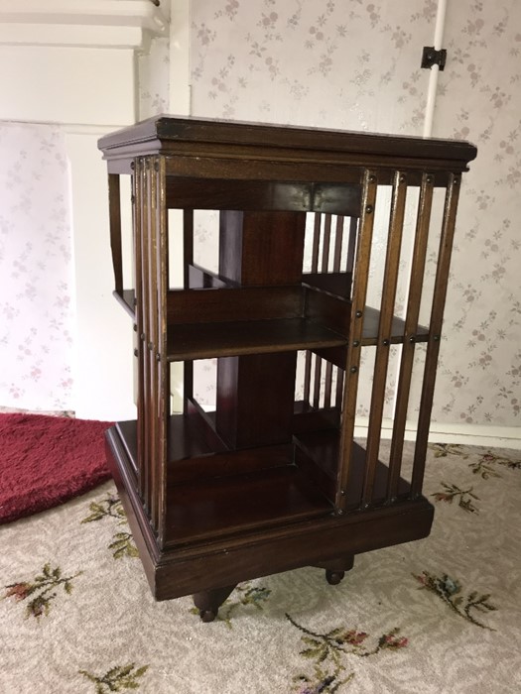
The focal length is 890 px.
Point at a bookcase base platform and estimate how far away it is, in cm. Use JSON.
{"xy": [259, 545], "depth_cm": 142.8}
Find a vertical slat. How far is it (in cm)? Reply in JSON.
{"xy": [162, 350], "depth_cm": 130.7}
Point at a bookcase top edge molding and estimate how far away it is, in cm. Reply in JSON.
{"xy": [280, 146], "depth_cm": 129.0}
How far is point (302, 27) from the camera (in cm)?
195.0
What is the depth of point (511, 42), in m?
1.945
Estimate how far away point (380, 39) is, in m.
1.953
